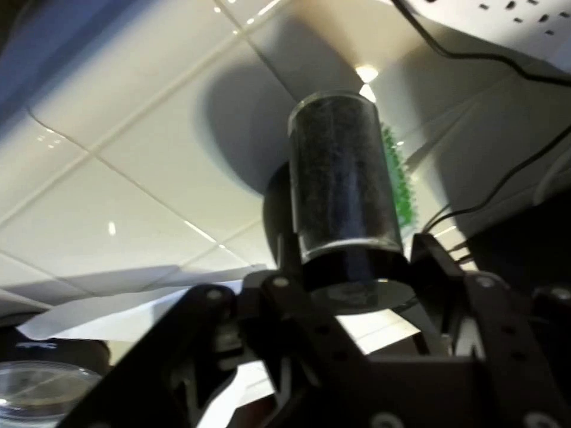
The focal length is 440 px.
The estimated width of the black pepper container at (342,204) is 41 millimeters.
